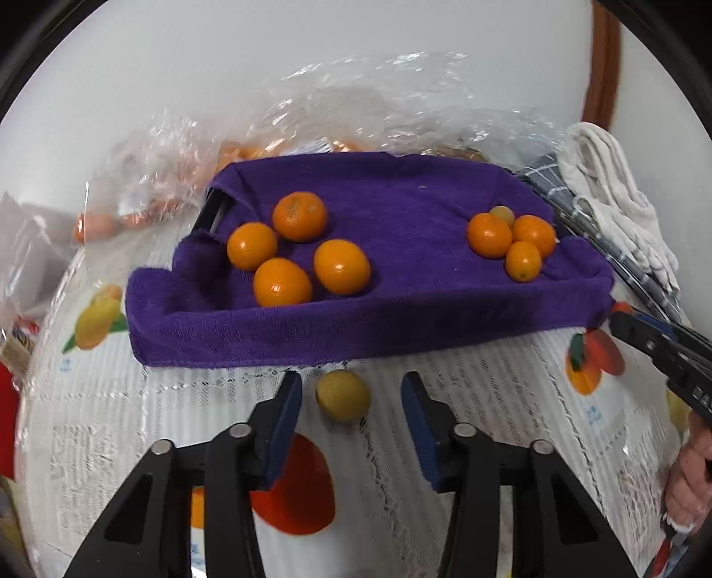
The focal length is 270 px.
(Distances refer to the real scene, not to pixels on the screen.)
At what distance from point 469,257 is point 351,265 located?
0.106m

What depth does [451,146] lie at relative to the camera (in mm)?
267

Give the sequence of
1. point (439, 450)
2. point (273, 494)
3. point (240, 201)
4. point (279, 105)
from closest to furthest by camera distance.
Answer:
point (439, 450) < point (273, 494) < point (240, 201) < point (279, 105)

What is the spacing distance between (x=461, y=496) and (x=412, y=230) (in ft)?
0.660

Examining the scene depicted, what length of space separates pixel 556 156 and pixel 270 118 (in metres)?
0.433

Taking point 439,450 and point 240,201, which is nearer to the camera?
point 439,450

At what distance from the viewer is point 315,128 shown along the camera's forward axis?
256mm

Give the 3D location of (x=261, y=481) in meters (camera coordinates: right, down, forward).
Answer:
(-0.025, 0.047, 0.062)

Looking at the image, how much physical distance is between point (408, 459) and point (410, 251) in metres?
0.143

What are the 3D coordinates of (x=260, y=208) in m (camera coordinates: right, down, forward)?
(-0.082, -0.091, 0.228)

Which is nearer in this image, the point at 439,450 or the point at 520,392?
the point at 439,450

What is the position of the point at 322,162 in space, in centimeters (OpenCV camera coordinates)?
(-3.0, -15.0, 24.9)

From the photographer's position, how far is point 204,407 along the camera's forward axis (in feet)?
0.401

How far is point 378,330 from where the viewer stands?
0.132 m

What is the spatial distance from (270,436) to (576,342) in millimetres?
212

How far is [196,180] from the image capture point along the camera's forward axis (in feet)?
0.708

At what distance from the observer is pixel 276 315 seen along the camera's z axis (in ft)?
0.387

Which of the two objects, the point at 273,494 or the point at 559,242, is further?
the point at 559,242

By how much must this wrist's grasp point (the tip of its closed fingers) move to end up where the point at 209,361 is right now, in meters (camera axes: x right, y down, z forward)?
(-0.076, -0.007, 0.001)

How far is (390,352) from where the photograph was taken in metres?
0.145

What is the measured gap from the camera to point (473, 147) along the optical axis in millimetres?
303

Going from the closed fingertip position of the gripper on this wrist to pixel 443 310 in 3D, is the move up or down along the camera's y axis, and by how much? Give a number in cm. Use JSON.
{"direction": "up", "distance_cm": 3.4}

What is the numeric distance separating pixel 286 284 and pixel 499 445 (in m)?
0.121

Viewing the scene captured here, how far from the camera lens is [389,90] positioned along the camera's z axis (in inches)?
10.29

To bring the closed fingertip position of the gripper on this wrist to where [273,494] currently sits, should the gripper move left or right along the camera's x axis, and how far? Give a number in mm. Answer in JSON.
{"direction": "left", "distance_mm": 34}

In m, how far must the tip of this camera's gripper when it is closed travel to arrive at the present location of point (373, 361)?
0.020

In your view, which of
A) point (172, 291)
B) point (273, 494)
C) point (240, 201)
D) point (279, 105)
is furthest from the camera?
point (279, 105)
